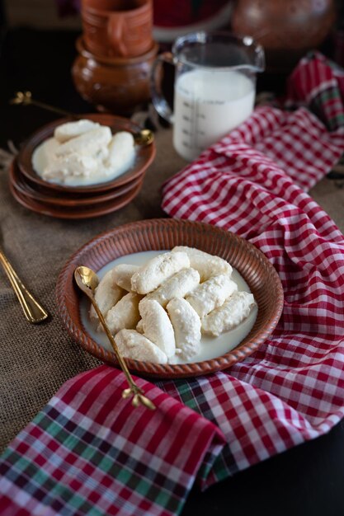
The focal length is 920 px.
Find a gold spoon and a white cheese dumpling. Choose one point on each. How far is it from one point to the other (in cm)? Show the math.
Gold spoon: at (89, 288), depth ≈ 82.2 cm
White cheese dumpling: at (185, 327), depth ≈ 76.3 cm
Offset in the image plane ≈ 9.0 cm
Depth offset = 82.2 − 76.3 = 5.9 cm
Total distance = √(offset in the image plane² + depth offset²) = √(9.0² + 5.9²) = 10.8 cm
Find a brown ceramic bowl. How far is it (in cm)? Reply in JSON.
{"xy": [163, 241], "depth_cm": 89.0}
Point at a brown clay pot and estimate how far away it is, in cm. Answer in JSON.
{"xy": [113, 80], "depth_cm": 111.8}
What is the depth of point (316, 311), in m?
0.824
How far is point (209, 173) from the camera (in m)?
0.996
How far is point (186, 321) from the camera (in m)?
0.764
